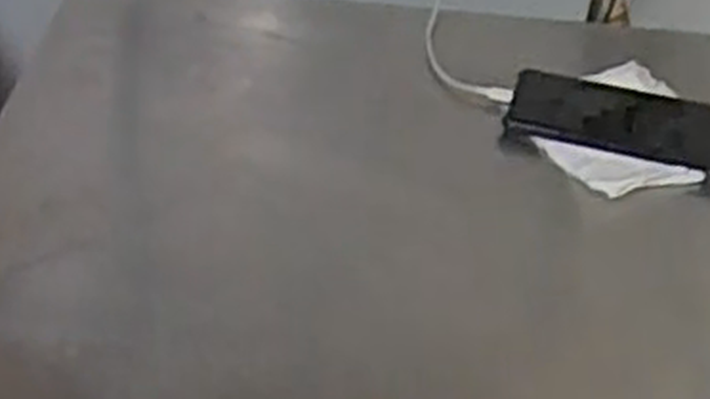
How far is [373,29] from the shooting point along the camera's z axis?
2.905 ft

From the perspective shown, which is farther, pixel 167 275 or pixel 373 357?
pixel 167 275

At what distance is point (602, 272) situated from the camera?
2.421ft

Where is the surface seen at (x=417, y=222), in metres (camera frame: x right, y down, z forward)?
(0.043, 0.016, 0.765)

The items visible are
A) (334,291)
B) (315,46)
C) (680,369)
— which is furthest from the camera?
(315,46)

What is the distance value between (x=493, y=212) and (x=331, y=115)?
13.8 centimetres

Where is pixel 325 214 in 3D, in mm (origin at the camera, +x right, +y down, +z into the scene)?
(-21, 11, 779)

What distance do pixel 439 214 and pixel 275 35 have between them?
9.14 inches

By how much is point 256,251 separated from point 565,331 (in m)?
0.221

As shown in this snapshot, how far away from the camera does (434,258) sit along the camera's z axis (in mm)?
755

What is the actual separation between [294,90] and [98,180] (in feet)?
0.550

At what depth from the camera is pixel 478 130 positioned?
80.8cm

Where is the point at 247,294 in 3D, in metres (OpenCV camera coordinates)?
(-0.076, 0.068, 0.769)

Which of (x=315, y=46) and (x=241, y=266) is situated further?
(x=315, y=46)

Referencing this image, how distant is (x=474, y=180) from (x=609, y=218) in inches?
3.76

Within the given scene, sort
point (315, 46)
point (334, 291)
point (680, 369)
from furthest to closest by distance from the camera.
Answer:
point (315, 46) → point (334, 291) → point (680, 369)

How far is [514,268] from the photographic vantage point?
0.747 meters

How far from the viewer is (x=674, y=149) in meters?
0.785

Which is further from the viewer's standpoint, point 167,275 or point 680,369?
point 167,275

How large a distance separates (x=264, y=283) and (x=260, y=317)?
0.084 feet

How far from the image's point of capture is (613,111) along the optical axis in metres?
0.816

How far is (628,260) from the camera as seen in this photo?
0.740 metres

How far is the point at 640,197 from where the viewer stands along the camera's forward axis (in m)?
0.765
